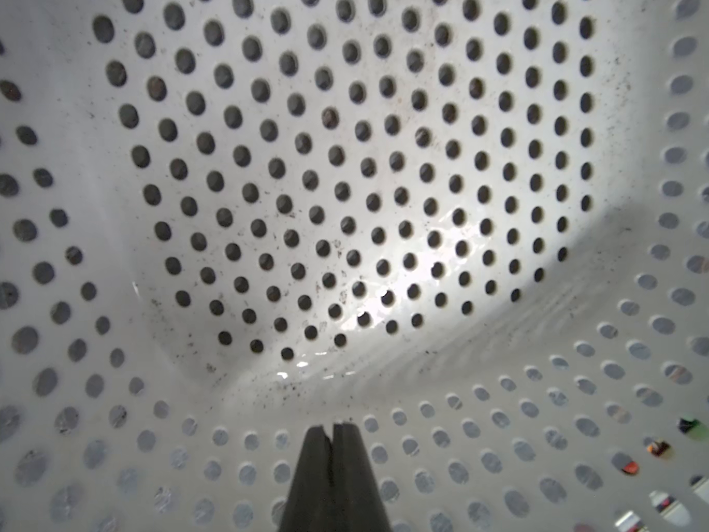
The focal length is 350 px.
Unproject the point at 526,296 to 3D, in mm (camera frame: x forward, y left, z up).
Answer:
(151, -69, -11)

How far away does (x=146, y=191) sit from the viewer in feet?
0.371

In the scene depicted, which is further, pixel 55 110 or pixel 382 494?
pixel 382 494

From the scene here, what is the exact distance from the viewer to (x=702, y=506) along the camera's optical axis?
0.330 ft

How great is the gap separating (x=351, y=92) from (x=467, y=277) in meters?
0.081

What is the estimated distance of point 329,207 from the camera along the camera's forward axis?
0.407ft

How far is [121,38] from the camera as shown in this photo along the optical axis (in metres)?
0.099

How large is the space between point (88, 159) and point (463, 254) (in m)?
0.138

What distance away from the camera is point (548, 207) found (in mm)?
143

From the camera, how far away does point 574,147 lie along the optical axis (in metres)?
0.138

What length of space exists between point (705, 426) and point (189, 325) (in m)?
0.164

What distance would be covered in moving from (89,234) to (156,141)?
35 mm

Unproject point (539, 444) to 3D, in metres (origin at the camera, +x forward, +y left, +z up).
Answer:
(0.122, -0.059, -0.054)

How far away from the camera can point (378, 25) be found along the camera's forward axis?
112 mm

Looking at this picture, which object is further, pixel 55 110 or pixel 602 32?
pixel 602 32

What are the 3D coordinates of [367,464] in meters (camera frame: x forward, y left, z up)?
(0.082, -0.002, -0.042)

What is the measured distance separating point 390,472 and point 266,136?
0.376ft

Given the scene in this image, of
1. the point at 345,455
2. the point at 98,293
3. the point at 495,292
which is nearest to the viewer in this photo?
the point at 345,455

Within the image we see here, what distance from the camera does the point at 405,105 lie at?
121 millimetres

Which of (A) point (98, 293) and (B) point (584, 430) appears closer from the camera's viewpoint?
(A) point (98, 293)

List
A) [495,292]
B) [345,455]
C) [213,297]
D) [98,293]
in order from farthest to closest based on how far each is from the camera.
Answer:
[495,292], [213,297], [98,293], [345,455]

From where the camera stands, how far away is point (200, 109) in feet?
0.364

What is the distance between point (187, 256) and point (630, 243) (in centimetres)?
16.9
